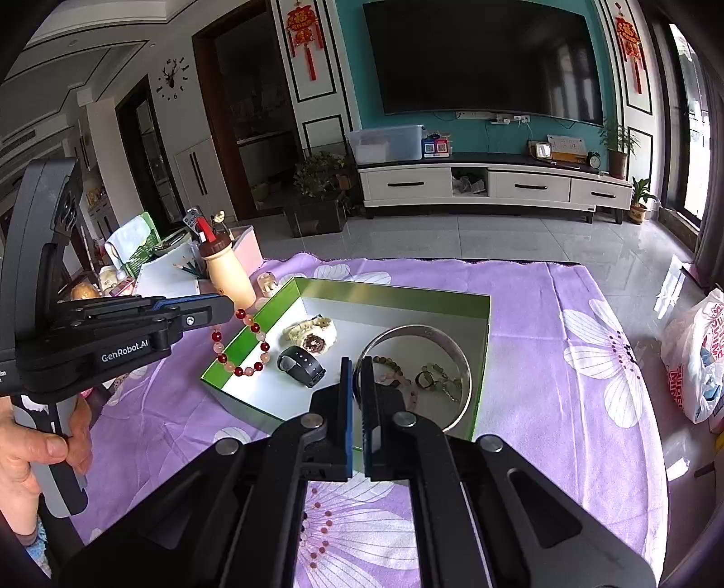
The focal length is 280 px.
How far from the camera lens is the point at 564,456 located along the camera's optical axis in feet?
0.598

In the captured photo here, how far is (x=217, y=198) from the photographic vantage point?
2497mm

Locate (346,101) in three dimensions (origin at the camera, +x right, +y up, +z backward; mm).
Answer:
(-78, 1404, -1680)

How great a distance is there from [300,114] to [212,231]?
6.182ft

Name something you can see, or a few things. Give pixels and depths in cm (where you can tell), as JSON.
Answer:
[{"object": "silver bangle", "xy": [452, 357]}, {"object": "box wall", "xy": [393, 294], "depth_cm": 34.8}]

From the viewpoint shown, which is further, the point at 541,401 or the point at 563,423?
the point at 541,401

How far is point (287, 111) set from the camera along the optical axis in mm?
3086

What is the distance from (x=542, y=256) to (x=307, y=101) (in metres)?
1.926

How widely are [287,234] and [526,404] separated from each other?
1988 millimetres

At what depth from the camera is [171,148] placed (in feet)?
7.308

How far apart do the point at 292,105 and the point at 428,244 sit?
5.015 ft

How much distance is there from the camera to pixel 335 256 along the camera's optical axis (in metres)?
1.590

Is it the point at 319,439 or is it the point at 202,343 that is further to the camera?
the point at 202,343

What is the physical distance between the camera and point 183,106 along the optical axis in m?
1.898

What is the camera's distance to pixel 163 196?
3032mm

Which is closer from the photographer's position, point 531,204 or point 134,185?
point 531,204

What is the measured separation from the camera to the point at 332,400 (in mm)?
94

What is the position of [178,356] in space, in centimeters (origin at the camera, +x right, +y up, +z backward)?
(-31.4, -10.9, -40.9)
